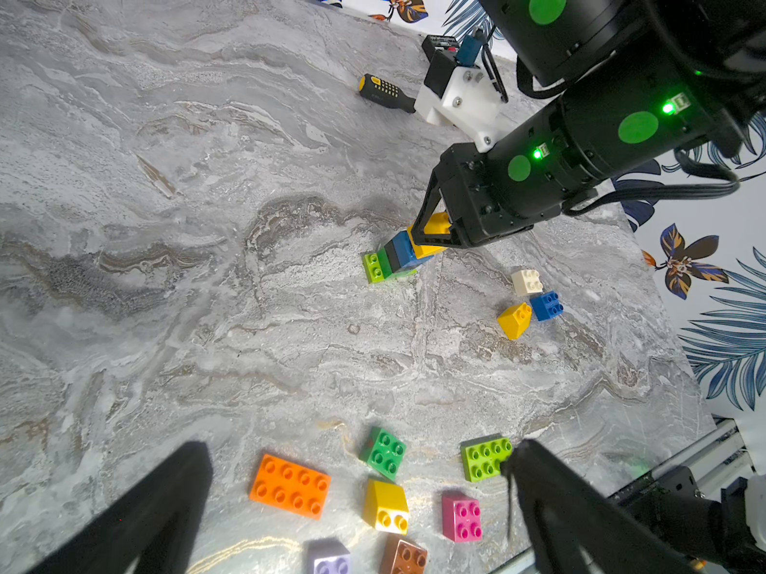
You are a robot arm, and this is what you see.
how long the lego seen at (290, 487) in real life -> approximately 6.2 centimetres
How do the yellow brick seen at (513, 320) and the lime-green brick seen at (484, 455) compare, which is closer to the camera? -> the lime-green brick
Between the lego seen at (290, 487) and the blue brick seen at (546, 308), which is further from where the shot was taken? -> the blue brick
